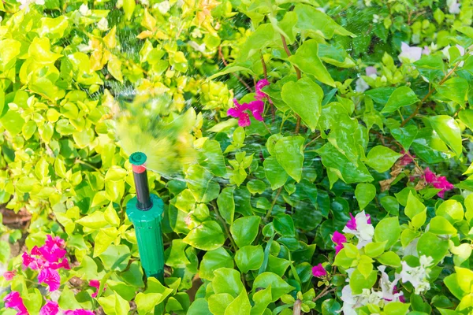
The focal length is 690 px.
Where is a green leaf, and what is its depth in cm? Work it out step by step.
Position in the image: (318, 23)
Edges: (294, 11), (355, 36)
Size in pixels = sqrt((355 - 294)^2 + (36 - 11)^2) = 66 px
True size ≈ 7.6 cm
Depth = focal length * true size / size in pixels = 690 * 7.6 / 66 = 79.5 cm
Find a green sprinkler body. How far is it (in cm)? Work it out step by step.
Position in the image: (147, 220)
Edges: (135, 152), (156, 278)
Size in pixels = sqrt((156 - 135)^2 + (278 - 152)^2) = 128 px
True size ≈ 17.1 cm
Depth = focal length * true size / size in pixels = 690 * 17.1 / 128 = 92.2 cm
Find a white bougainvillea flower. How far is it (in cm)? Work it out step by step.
Position in the image: (417, 274)
Edges: (415, 293), (422, 255)
Size in pixels = sqrt((422 - 415)^2 + (293 - 255)^2) = 39 px
True size ≈ 4.5 cm
Depth = focal length * true size / size in pixels = 690 * 4.5 / 39 = 79.6 cm
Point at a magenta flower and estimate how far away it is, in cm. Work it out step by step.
Position in the image: (244, 110)
Edges: (228, 114), (263, 109)
Size in pixels = sqrt((263 - 228)^2 + (114 - 109)^2) = 35 px
True size ≈ 5.1 cm
Depth = focal length * true size / size in pixels = 690 * 5.1 / 35 = 100.5 cm
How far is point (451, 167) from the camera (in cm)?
118.2
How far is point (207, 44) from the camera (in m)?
1.235
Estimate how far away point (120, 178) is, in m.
1.026
